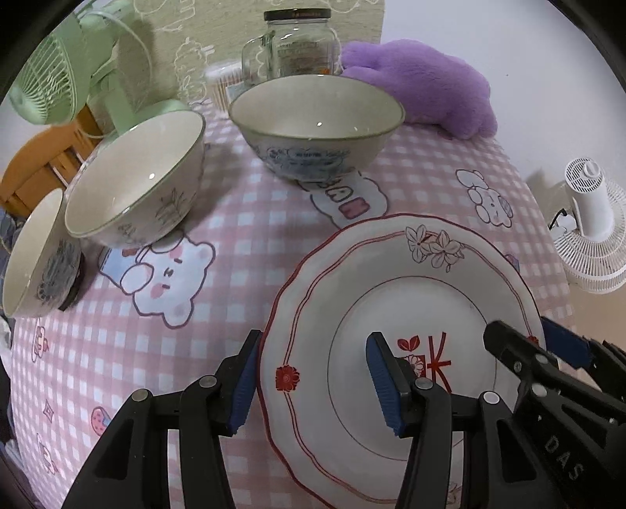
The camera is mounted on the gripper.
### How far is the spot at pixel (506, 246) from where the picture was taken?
The spot at pixel (506, 246) sits about 16.9 cm away.

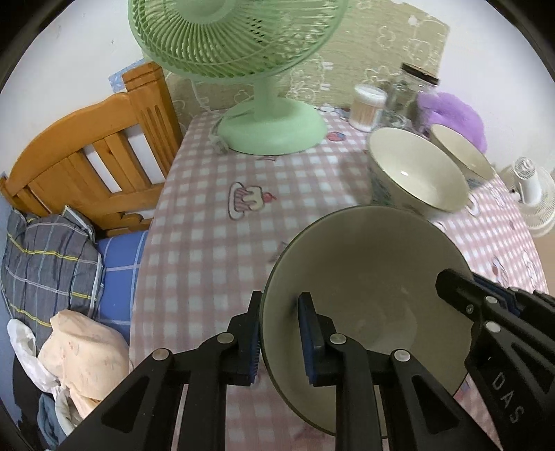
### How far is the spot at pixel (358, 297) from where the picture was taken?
The spot at pixel (358, 297) sits about 13.5 cm away.

